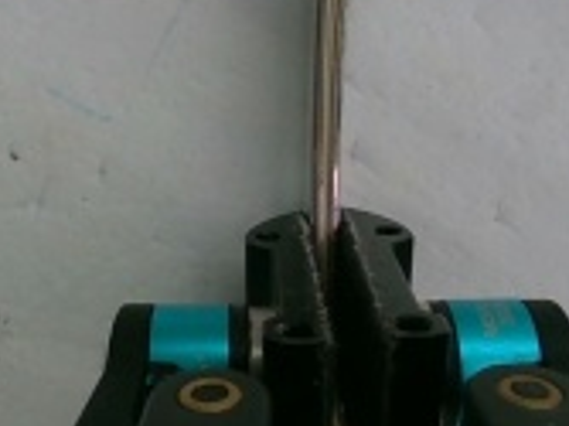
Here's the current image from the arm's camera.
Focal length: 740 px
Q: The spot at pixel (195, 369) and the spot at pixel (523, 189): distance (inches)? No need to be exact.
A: It comes to 3in.
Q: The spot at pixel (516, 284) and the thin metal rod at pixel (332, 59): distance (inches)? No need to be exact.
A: It comes to 2in.
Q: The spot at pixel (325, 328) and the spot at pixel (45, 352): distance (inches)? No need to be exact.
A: It comes to 2in.
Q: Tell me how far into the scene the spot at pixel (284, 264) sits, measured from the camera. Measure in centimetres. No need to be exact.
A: Looks like 8cm.
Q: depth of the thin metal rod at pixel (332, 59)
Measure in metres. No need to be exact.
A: 0.11m from the camera.
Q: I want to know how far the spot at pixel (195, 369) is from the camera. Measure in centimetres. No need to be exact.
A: I'd estimate 7cm.
